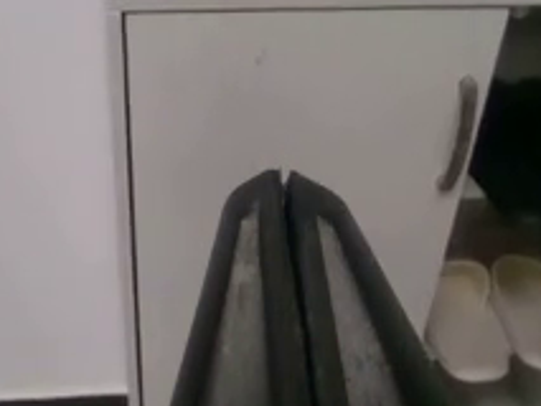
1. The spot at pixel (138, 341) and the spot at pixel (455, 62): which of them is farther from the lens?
spot at pixel (138, 341)
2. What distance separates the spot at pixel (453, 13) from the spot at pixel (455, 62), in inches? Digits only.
1.6
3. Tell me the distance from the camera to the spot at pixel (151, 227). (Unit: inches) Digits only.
25.5
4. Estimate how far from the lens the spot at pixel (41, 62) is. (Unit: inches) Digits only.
35.4
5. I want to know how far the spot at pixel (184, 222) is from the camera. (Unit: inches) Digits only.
25.7
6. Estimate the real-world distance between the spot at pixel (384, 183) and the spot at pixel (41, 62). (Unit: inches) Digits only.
16.9
